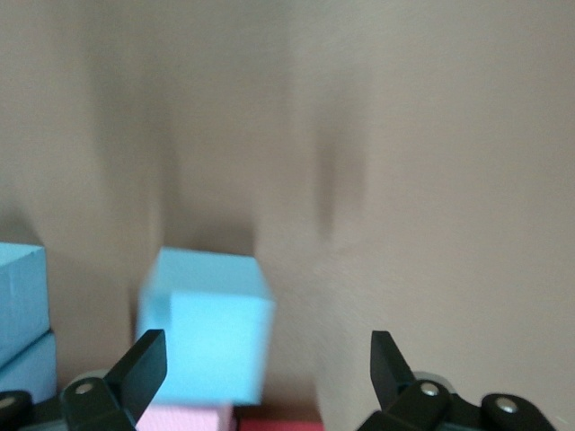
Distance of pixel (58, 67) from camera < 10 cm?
nope
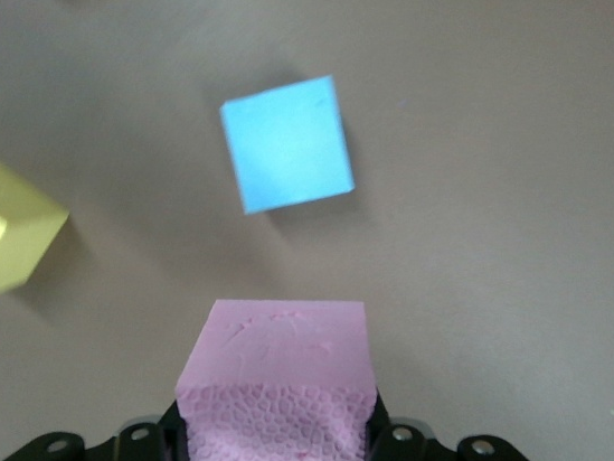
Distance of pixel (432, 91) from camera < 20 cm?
nope
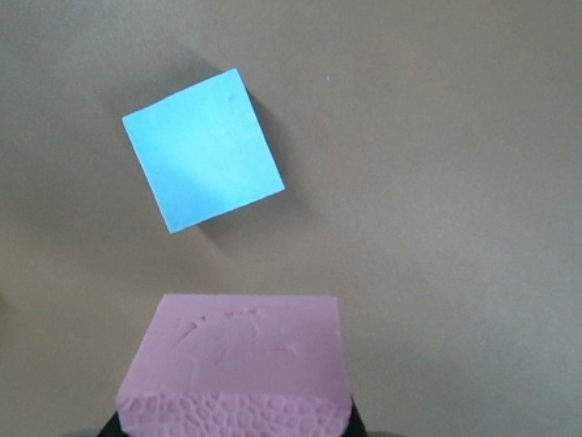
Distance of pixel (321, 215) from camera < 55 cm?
yep
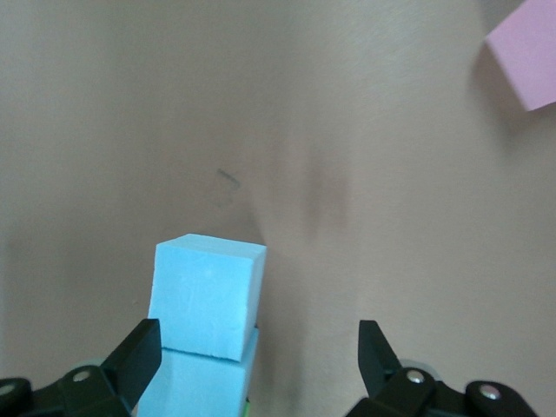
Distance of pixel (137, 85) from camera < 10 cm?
nope
